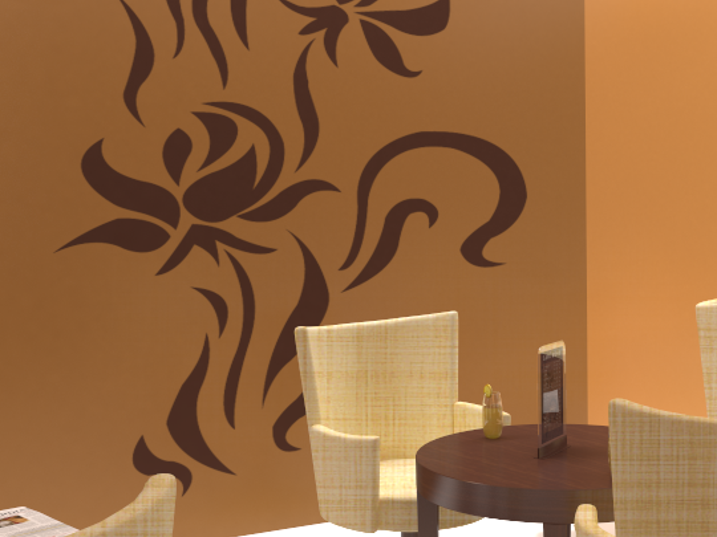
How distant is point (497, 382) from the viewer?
207 inches

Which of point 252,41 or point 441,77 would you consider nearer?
point 252,41

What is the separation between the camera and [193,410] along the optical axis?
15.4 ft

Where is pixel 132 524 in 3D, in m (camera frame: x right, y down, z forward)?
(-0.35, 0.40, 1.86)

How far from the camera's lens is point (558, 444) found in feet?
11.9

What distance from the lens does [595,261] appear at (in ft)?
17.9

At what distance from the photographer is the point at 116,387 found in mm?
4550

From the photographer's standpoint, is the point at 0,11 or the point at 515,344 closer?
the point at 0,11

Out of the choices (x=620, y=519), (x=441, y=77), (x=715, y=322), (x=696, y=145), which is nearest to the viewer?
(x=620, y=519)

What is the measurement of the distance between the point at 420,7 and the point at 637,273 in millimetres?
1664

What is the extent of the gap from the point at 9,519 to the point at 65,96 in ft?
6.45

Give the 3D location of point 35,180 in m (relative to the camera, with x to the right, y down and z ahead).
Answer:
(-1.18, -0.32, 4.38)

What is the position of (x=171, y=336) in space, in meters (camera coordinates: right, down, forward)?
(-0.72, 0.26, 4.63)

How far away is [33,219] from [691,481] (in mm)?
2750

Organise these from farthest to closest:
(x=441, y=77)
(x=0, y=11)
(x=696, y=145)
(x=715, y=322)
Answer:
(x=696, y=145) → (x=441, y=77) → (x=715, y=322) → (x=0, y=11)

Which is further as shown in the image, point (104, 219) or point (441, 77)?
point (441, 77)

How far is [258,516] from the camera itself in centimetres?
482

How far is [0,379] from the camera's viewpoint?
4372 mm

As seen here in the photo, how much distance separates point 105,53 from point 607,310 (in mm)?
2562

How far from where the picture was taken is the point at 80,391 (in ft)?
14.7

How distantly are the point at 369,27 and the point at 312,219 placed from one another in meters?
0.84

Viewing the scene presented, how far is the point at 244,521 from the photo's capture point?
4.80 meters

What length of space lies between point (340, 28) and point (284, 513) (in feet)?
6.59
